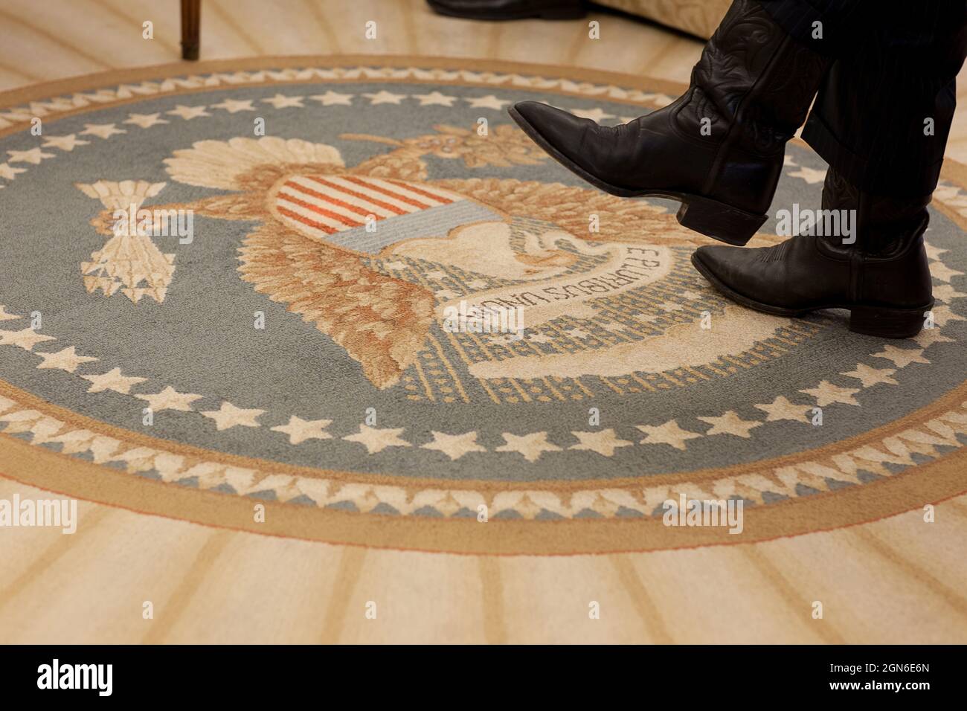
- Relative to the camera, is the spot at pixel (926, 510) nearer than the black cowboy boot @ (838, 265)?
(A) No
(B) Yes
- (B) Yes
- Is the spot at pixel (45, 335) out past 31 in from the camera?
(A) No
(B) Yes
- (B) Yes
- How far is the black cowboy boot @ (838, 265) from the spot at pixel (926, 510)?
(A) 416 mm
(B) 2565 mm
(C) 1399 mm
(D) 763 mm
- (A) 416 mm
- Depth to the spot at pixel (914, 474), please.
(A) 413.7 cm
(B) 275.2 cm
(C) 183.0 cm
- (C) 183.0 cm
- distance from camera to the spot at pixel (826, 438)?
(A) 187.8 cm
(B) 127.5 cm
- (A) 187.8 cm
